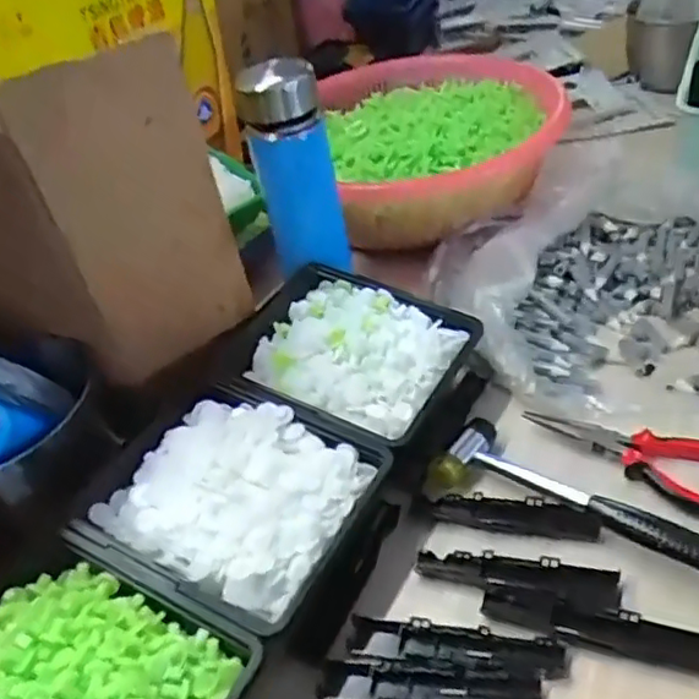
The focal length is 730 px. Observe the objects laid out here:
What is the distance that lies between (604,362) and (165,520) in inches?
14.08

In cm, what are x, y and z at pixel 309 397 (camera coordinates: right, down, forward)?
(-2.9, 3.4, 51.8)

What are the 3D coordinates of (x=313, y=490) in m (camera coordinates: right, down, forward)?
(-0.022, 0.087, 0.454)

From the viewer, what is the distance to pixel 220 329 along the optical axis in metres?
0.562

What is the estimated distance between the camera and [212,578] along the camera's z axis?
0.421 m

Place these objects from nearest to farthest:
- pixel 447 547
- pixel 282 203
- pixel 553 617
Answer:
pixel 553 617, pixel 447 547, pixel 282 203

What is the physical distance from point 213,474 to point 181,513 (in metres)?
0.030

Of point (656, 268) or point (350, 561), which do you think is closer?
point (350, 561)

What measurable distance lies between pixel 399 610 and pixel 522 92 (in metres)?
0.585

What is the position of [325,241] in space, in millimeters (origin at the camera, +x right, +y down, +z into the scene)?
(-22, -97, 656)

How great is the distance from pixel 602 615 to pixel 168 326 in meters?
0.348

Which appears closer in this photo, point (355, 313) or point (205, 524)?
point (205, 524)

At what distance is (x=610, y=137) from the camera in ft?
2.833

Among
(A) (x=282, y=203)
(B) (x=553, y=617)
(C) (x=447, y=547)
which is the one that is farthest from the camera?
(A) (x=282, y=203)

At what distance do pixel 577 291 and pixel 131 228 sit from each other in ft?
1.233

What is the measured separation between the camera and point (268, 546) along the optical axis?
42.8cm

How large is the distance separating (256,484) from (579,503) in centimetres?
20.5

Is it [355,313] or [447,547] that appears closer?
[447,547]

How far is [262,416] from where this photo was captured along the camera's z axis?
49.0cm

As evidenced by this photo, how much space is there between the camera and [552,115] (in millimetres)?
770

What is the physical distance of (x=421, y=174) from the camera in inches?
27.09

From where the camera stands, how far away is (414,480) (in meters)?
0.527

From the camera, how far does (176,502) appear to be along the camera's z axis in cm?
44.6
